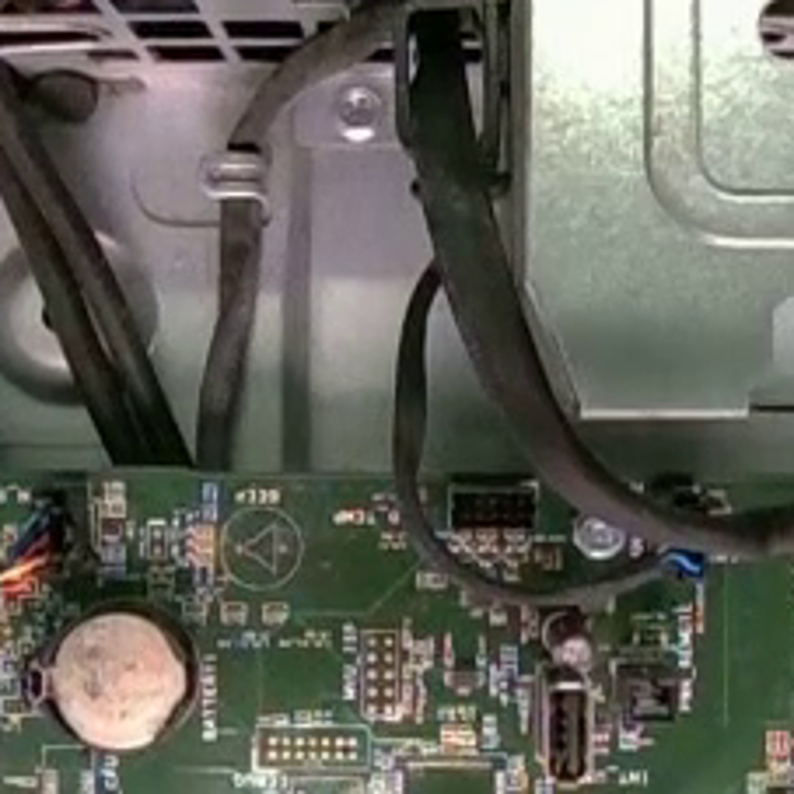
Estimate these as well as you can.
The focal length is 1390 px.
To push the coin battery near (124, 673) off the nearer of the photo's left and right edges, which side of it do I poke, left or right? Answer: Right.
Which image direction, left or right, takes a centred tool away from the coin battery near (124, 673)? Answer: Right.
